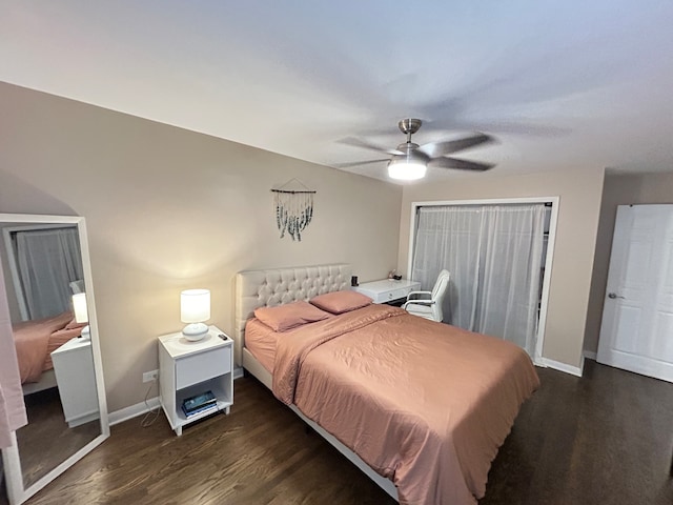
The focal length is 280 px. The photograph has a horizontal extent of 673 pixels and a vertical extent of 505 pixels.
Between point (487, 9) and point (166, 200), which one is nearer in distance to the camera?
point (487, 9)

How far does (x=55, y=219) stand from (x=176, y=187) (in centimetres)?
84

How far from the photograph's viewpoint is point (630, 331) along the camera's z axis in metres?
3.52

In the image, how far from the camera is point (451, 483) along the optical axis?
1364 mm

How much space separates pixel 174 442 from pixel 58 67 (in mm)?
2530

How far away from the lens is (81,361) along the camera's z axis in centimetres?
201

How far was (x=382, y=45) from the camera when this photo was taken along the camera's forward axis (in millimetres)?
1237

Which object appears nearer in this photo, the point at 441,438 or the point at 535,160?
the point at 441,438

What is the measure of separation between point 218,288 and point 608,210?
16.0 feet

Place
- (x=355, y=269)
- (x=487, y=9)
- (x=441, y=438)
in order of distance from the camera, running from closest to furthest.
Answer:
(x=487, y=9)
(x=441, y=438)
(x=355, y=269)

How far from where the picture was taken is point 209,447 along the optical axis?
2.10 meters

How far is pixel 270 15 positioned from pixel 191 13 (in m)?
0.31

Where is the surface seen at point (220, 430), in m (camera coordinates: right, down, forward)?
(-0.94, 1.44, 2.27)

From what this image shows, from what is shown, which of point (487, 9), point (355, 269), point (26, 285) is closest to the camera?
point (487, 9)

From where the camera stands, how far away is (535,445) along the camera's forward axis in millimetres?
2246

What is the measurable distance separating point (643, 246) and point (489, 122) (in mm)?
3082

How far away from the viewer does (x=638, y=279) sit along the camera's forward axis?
3.44m

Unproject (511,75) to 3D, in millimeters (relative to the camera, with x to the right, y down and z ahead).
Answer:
(876, -887, 1407)

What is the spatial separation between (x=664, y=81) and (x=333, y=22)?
65.6 inches

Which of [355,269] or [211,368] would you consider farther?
[355,269]

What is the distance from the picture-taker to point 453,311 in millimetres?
4363

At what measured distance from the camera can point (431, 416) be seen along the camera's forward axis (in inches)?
59.5

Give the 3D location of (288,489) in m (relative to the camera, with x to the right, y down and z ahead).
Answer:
(-0.30, 1.51, 1.79)
